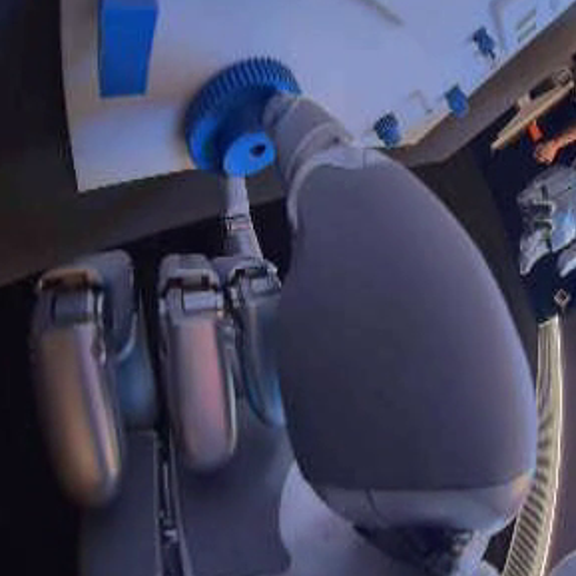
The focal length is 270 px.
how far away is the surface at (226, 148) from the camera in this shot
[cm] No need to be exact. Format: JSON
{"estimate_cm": 11}
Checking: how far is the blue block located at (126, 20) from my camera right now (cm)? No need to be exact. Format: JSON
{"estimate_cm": 4}
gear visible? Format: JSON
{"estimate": true}
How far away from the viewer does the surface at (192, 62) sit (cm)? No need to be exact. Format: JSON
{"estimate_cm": 8}
